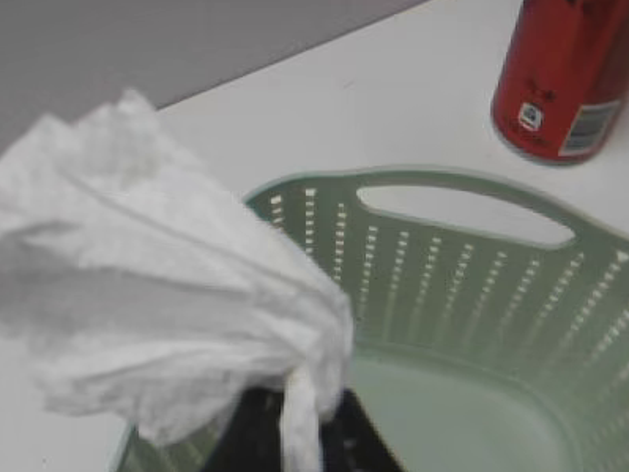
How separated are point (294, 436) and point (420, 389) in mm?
195

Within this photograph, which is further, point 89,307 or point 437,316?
point 437,316

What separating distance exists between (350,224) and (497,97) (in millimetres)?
171

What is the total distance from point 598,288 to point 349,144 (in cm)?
16.1

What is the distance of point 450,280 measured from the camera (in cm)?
25.7

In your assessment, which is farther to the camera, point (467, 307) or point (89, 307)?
point (467, 307)

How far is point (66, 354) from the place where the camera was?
0.11 meters

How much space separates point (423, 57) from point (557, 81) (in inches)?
3.62

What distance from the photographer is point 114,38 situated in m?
0.34

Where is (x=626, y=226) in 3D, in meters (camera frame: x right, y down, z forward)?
(0.141, -0.004, 0.361)

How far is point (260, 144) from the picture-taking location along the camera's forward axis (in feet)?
1.20

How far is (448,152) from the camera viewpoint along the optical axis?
1.241 feet

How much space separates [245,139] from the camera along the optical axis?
36.6 cm

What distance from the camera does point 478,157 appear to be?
1.238ft

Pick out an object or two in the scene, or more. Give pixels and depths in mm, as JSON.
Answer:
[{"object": "paper wad", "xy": [145, 291], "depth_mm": 102}]

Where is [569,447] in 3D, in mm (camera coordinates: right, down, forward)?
(90, 75, 281)

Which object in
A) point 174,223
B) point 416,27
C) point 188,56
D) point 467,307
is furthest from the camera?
point 416,27

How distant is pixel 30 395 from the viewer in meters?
0.29
